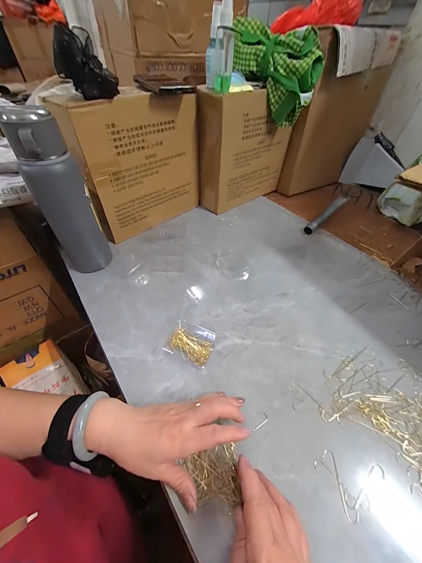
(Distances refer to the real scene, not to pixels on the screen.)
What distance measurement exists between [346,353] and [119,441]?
0.350 m

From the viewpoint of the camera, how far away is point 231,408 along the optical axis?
266 millimetres

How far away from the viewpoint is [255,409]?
1.009 ft

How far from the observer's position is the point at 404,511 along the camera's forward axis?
0.246 meters

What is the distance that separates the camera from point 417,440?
0.289 metres

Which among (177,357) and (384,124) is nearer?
(177,357)

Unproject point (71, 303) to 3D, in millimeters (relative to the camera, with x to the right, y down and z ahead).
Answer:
(-436, 67, 696)

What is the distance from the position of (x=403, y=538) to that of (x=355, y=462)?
6.5 centimetres

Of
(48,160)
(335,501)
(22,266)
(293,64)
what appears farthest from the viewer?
(22,266)

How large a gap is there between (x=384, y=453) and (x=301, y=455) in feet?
0.354

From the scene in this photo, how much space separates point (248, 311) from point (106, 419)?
0.894ft

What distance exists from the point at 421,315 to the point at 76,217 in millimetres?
680

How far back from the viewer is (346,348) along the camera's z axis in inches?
14.78

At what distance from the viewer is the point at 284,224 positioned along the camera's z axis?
2.084ft

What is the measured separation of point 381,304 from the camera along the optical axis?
44.6cm

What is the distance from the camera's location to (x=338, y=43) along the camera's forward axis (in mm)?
514

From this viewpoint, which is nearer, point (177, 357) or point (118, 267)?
point (177, 357)

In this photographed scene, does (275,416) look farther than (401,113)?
No

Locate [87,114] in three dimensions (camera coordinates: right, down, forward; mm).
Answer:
(-209, -283, 378)

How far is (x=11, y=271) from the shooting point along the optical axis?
51.8cm

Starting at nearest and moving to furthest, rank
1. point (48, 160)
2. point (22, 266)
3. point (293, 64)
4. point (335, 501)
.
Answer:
point (335, 501) → point (48, 160) → point (293, 64) → point (22, 266)

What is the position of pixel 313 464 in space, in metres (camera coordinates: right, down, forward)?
(0.124, 0.221, 0.269)

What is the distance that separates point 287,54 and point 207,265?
0.484 metres
